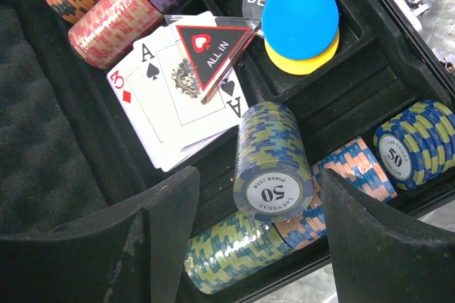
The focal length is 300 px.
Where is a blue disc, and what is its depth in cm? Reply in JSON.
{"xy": [301, 10], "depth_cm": 18.9}
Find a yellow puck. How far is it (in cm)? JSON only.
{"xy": [297, 67], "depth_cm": 19.9}
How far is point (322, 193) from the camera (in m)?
0.146
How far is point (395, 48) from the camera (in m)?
0.163
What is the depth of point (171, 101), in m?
0.210
